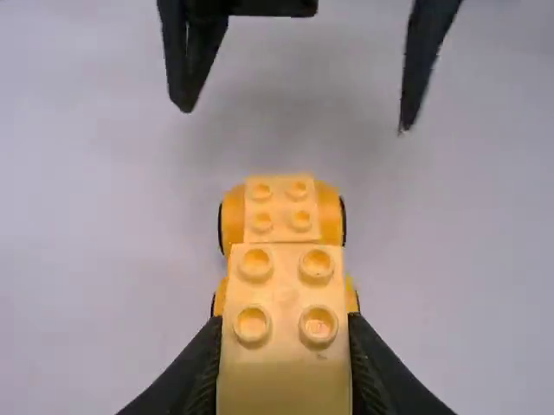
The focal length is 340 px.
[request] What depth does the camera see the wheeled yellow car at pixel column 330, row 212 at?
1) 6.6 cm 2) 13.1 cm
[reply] 2)
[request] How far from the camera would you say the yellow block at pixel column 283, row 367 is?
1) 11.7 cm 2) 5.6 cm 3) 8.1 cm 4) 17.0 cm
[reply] 3)
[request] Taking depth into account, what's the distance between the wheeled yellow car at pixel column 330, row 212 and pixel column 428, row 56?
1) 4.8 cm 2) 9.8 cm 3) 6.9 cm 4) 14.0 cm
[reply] 3)
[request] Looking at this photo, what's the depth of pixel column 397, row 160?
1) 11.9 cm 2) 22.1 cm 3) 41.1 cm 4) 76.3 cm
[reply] 2)
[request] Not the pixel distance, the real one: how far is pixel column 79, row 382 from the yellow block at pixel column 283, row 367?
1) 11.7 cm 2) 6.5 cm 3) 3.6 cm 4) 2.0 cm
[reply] 1)
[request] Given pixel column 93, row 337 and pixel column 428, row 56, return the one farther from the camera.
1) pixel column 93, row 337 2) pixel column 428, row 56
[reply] 1)
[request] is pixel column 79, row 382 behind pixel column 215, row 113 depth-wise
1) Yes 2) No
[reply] 2)
